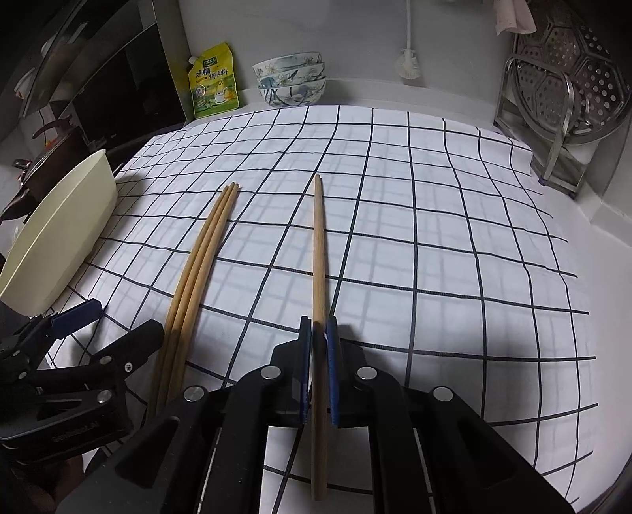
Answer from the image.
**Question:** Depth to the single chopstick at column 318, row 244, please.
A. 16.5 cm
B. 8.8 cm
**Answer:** A. 16.5 cm

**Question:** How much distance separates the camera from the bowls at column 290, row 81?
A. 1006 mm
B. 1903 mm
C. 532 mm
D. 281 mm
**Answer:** D. 281 mm

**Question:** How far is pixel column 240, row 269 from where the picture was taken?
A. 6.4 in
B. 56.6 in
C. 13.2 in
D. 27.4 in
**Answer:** A. 6.4 in

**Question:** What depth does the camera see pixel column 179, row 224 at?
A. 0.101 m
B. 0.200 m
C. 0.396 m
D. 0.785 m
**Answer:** B. 0.200 m

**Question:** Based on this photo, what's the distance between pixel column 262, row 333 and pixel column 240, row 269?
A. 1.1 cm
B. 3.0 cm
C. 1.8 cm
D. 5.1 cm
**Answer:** D. 5.1 cm

